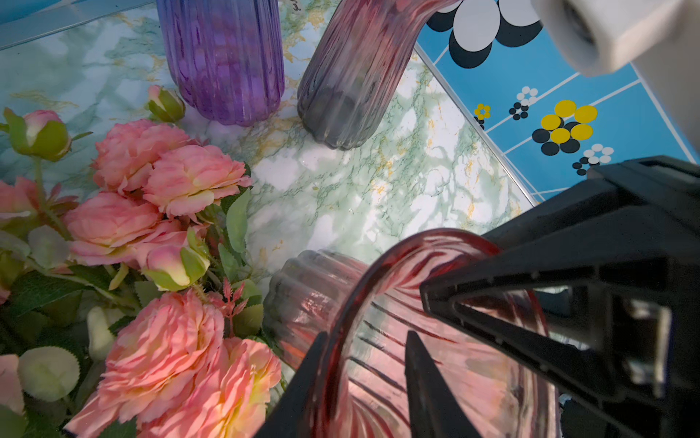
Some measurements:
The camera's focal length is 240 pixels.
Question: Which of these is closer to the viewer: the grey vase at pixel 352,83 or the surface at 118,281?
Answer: The surface at 118,281, by the look of it.

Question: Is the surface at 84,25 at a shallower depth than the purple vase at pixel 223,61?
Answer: No.

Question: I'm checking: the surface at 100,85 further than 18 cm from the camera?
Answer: Yes.

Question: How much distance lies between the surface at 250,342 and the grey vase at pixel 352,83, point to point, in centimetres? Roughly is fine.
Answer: 22 cm or so.

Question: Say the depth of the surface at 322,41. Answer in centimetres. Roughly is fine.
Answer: Estimated at 23 cm.

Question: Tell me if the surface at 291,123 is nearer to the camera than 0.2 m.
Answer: No.

